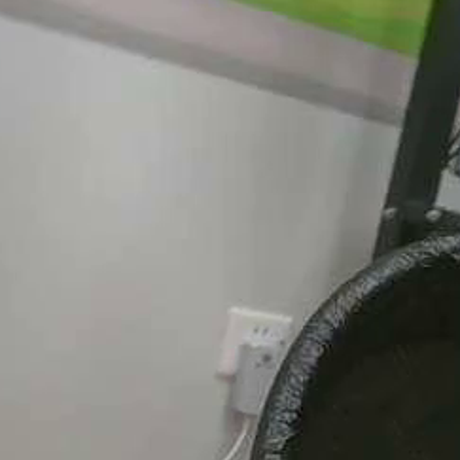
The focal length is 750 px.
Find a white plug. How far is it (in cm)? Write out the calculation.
Position in the image: (260, 360)
Endpoints: (247, 415), (263, 342)
Span in pixels = √((263 - 247)² + (415 - 342)²) = 75 px
True span ≈ 9.1 cm
Depth = focal length · true span / span in pixels = 750 · 9.1 / 75 = 91.0 cm
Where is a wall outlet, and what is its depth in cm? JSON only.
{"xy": [247, 324], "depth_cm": 90.0}
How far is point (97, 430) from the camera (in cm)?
86.8
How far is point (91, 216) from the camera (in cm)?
82.2
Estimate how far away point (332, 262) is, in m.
0.93
